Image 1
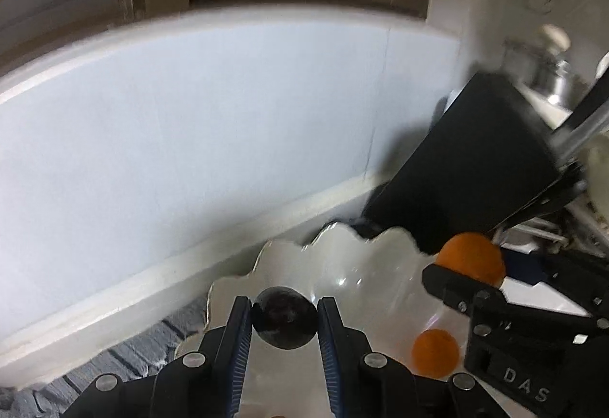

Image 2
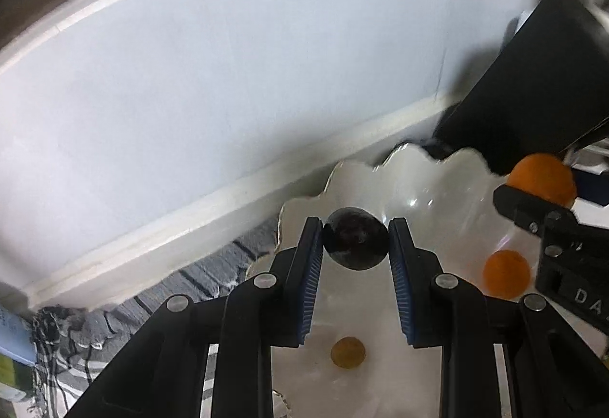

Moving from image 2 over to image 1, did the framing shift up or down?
Up

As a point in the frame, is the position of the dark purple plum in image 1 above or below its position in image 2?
Below

